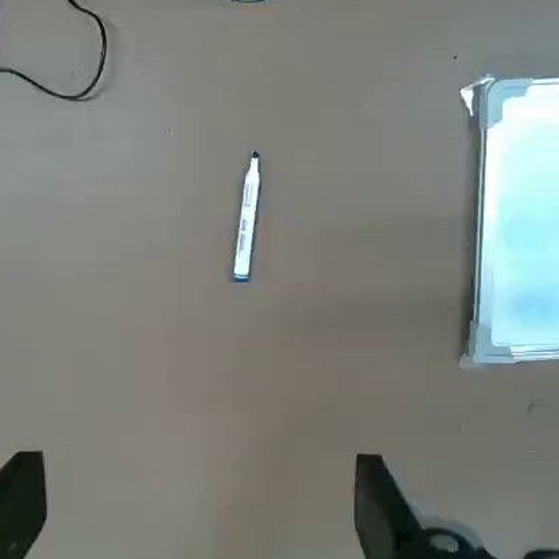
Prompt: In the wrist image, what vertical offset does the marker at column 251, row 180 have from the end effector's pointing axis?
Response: 11.4cm up relative to the gripper axis.

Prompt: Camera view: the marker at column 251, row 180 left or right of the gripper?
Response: Easy: right.

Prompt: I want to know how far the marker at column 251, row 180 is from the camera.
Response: I'd estimate 55.9cm.

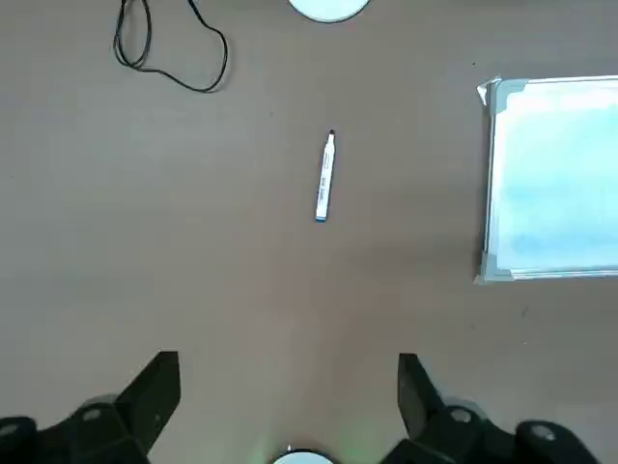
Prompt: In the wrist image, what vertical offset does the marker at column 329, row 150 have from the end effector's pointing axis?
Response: 12.8cm up relative to the gripper axis.

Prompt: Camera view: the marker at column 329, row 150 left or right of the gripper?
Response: Easy: right.

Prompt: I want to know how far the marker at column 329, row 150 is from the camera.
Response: I'd estimate 55.8cm.

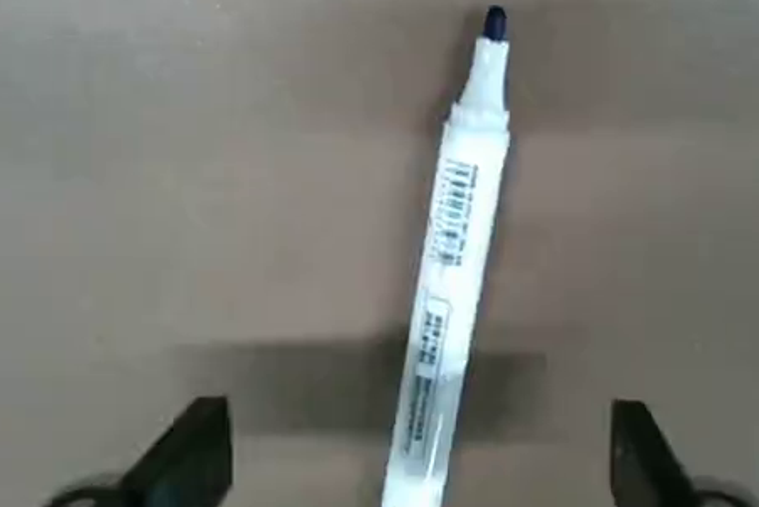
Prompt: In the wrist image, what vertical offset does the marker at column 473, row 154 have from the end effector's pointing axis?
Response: 6.1cm up relative to the gripper axis.

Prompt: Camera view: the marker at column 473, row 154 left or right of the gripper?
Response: Easy: right.

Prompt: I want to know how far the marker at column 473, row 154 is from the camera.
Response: I'd estimate 14.8cm.

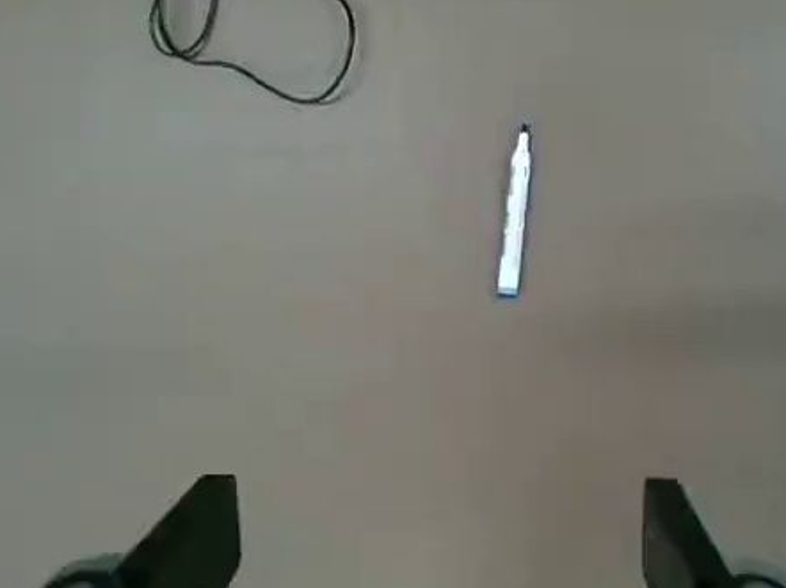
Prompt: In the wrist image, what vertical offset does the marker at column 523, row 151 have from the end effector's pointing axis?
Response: 8.9cm up relative to the gripper axis.

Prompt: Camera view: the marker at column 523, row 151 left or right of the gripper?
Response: Easy: right.

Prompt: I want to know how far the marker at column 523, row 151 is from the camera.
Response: I'd estimate 54.8cm.

